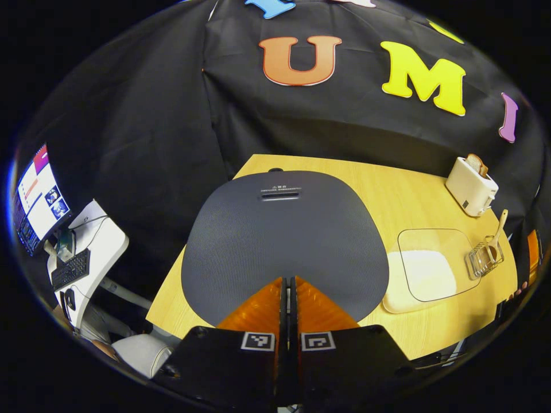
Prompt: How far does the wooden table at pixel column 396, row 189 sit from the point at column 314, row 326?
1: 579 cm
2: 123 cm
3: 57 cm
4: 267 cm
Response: 3

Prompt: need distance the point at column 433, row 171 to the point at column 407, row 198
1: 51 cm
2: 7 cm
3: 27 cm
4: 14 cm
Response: 3

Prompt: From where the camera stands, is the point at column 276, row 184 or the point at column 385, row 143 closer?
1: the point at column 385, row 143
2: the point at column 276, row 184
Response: 2

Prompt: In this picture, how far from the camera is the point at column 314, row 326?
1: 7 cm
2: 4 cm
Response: 1

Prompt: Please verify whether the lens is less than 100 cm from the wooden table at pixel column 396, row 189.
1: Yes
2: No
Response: 1

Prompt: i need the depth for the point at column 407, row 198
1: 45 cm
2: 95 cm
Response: 1

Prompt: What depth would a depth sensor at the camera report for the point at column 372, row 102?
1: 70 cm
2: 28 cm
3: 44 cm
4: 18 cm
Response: 3

